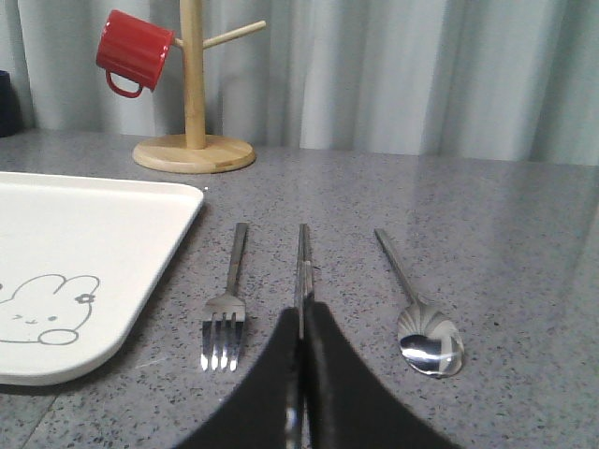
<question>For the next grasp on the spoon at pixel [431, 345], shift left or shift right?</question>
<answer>Right</answer>
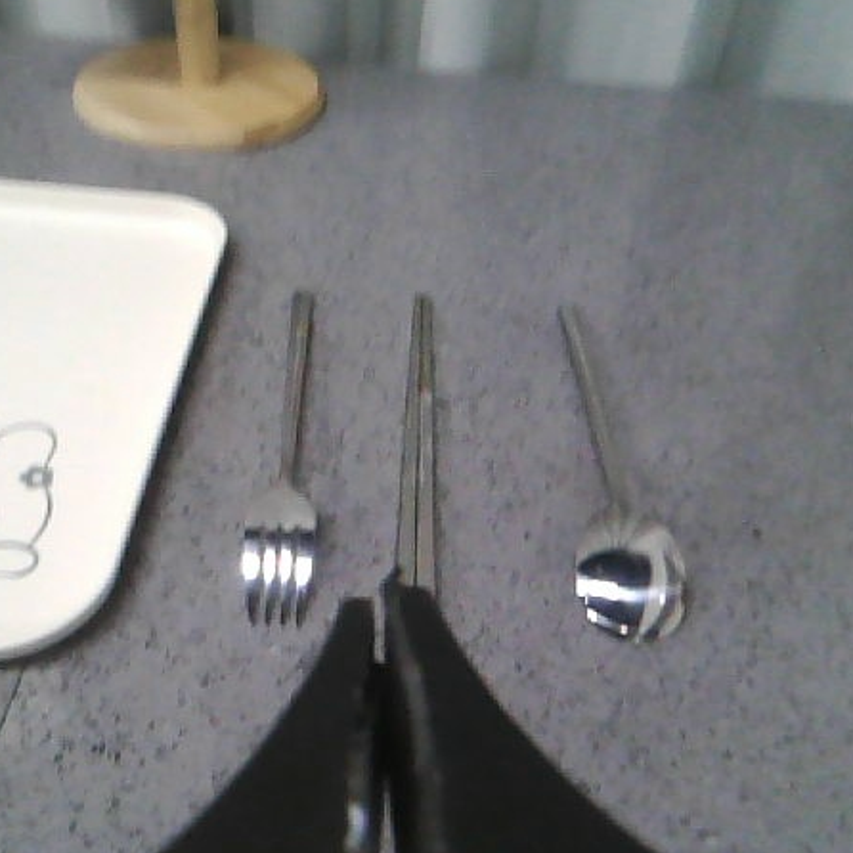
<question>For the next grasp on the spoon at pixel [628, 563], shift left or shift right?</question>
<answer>Right</answer>
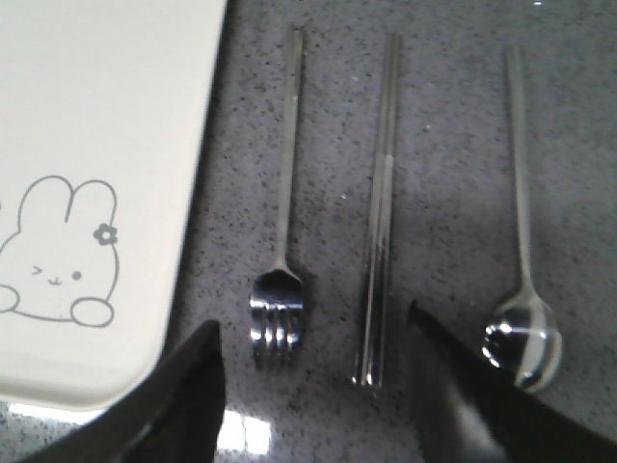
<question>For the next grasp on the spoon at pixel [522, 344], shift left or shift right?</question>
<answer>Right</answer>
